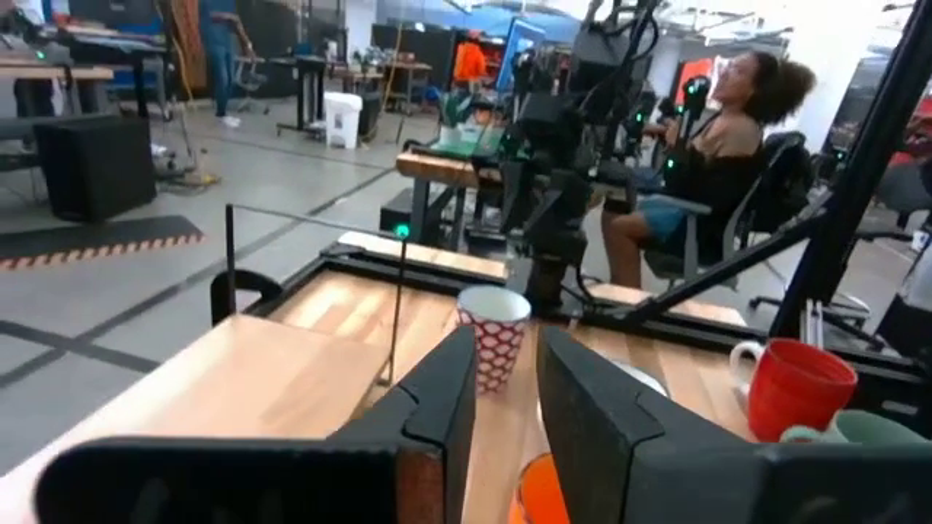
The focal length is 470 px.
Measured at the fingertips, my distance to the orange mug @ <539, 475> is 10.1 in.
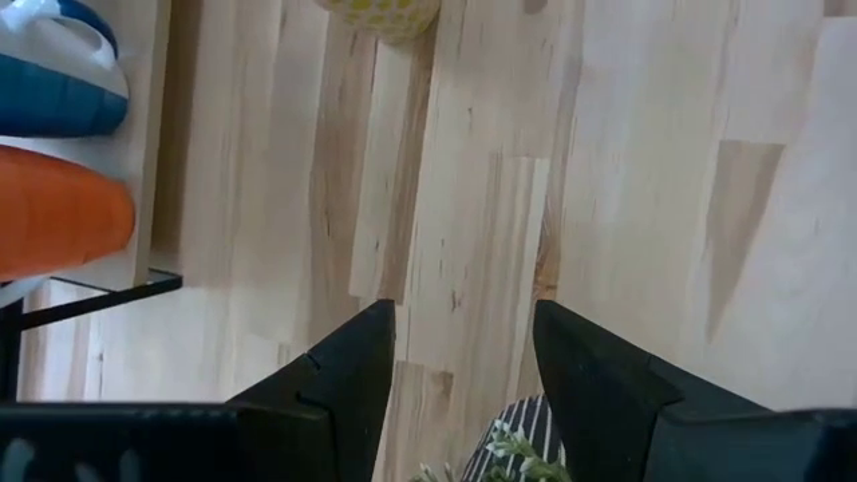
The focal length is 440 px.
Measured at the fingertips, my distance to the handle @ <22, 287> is 14.0 in.
